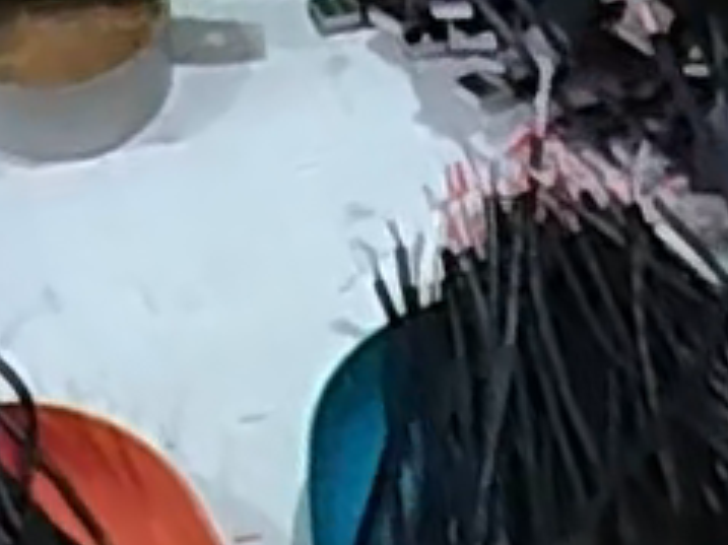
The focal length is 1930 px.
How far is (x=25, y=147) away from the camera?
20.35 inches

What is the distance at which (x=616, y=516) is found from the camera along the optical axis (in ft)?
1.25

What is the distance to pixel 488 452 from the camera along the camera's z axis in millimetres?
403

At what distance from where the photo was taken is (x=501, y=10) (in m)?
0.50

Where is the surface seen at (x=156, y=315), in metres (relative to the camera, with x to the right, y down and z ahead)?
(-0.052, 0.011, 0.483)

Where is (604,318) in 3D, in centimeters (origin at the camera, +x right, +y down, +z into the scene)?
(5.0, 1.0, 42.4)

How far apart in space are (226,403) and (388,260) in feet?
0.17

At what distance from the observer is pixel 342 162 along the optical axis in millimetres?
519

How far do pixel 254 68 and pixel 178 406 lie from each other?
0.388 ft

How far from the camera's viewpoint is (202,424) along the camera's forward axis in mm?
464

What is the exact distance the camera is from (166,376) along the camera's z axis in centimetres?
47.2

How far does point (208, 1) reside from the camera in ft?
1.82

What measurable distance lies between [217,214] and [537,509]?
6.01 inches

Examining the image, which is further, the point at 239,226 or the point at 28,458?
the point at 239,226

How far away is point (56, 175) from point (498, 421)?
0.16 metres

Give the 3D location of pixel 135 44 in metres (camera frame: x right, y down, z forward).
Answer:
(-0.061, -0.061, 0.512)

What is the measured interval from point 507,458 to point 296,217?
0.415 feet

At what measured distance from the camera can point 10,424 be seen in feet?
1.34

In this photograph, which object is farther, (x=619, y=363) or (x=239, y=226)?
(x=239, y=226)

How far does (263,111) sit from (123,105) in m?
0.04
